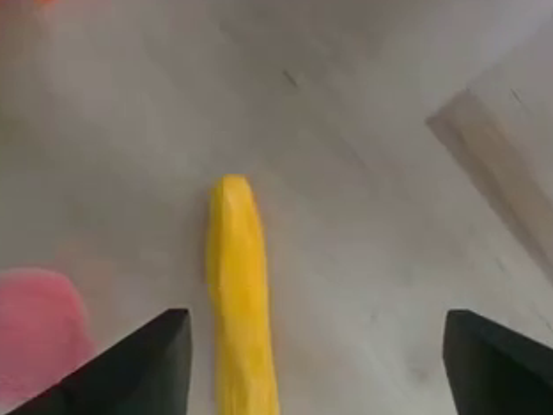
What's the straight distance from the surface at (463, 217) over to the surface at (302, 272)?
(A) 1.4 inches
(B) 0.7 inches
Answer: A
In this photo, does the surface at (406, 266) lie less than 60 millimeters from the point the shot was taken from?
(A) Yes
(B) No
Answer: B
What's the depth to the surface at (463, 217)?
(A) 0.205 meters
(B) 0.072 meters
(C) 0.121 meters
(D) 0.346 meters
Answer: C
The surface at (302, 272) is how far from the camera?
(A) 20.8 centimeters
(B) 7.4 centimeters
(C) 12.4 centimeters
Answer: C
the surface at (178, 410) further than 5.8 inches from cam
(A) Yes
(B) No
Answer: B
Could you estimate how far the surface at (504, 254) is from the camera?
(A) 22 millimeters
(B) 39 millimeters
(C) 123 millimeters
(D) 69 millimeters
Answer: C
